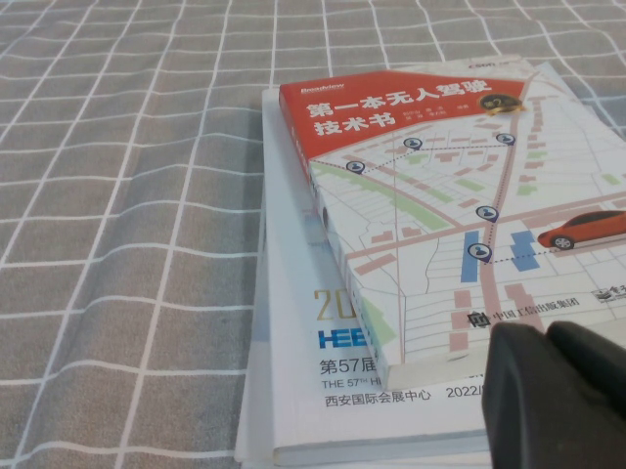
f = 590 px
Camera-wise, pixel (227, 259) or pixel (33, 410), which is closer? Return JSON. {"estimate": "pixel (33, 410)"}
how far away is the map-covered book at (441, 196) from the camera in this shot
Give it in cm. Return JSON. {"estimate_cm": 30.1}
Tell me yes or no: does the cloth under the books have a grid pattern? Yes, white grid lines.
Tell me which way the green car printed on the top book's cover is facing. The car printed on the cover is orange-red rather than green, and it faces left.
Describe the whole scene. Two publications with Chinese text are stacked on a grey cloth with white grid lines. The smaller one on top has a red band and an illustrated street map on its cover, and the larger one beneath is mostly white and pale blue. Dark gripper fingers reach in at the lower right.
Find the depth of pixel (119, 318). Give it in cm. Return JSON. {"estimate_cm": 28.4}
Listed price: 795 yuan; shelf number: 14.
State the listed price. The listed price is 795 yuan.
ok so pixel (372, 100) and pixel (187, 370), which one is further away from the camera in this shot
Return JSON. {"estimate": "pixel (372, 100)"}
